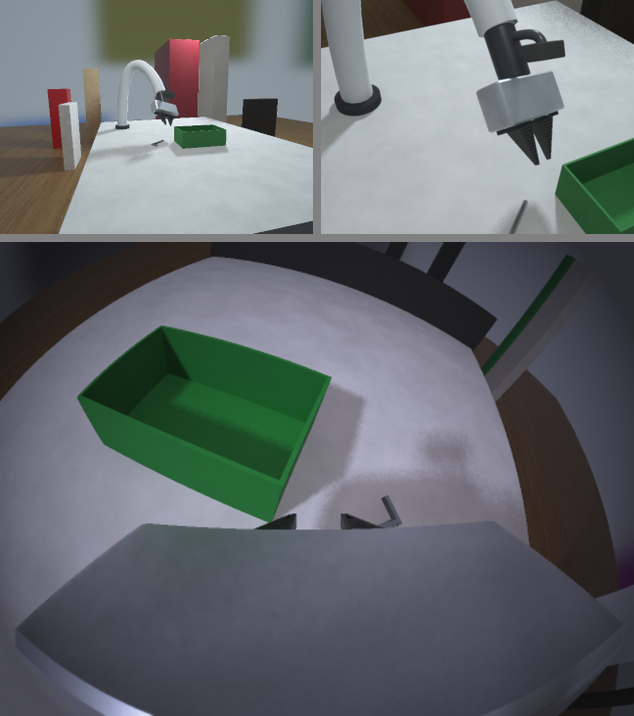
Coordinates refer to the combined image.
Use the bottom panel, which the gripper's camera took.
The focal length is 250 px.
Question: delta depth the bin at (210,414) vs pixel (157,490) in metres? No need to be exact. Leave out the unit.
Answer: 0.05

Question: Is the separation between pixel (471,410) and the camera under 0.2 m? Return a boolean.
Answer: false

Question: Could you tell me how far apart the bin at (210,414) and pixel (157,490) really are in metres? No need to be exact. Leave out the unit.
Answer: 0.09

Question: Estimate the distance between the camera and pixel (341,400). Use metres. No need to be exact. Leave out the unit.
Answer: 0.30

Question: How far into the scene is pixel (340,460), counting from the camera in metres? No need to be exact. Leave out the unit.
Answer: 0.25

Question: Pixel (571,505) or pixel (333,491), farther from camera?
Answer: pixel (571,505)

Question: Find the depth of pixel (97,424). Use metres. No need to be exact. Leave out the unit.
Answer: 0.16

